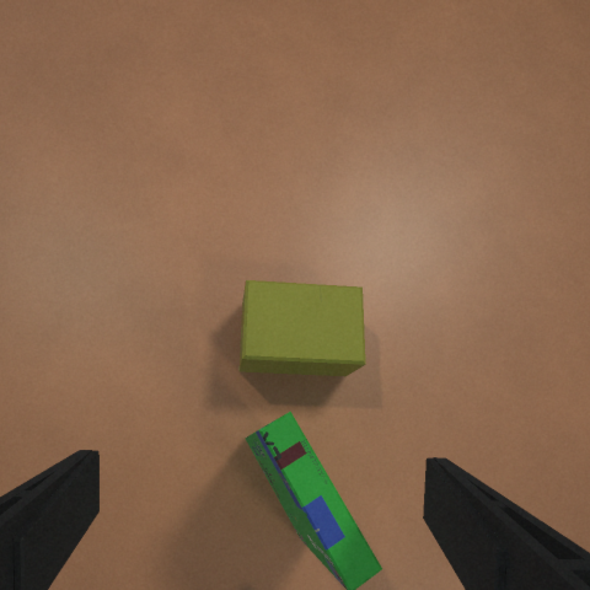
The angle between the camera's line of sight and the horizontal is 69°.
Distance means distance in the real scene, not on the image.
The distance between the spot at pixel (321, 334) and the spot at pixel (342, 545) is 3.9 in.
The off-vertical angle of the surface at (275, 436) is 90°.
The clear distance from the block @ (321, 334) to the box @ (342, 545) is 1.1 in.
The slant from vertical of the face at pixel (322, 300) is 90°.
